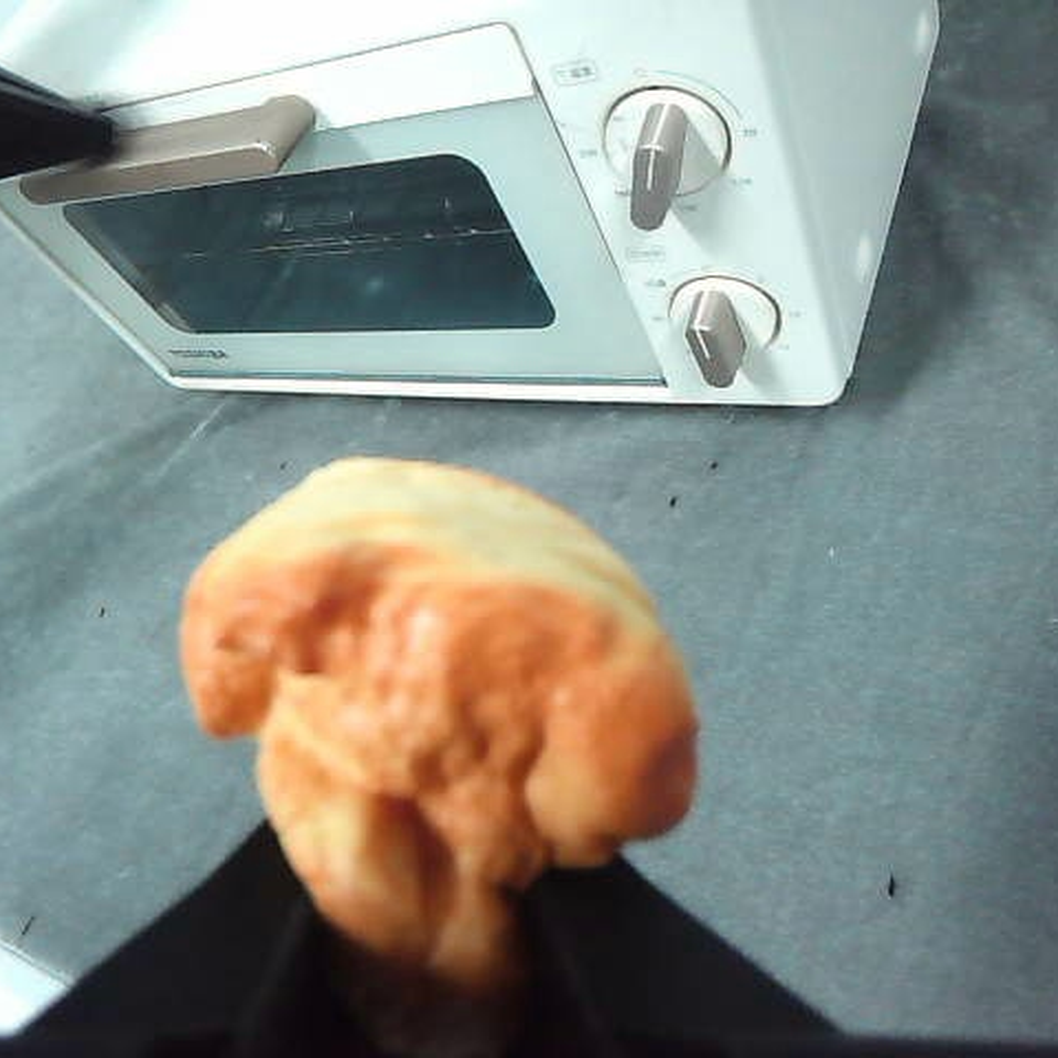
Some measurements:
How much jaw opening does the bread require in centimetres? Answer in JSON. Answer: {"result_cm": 4.2}
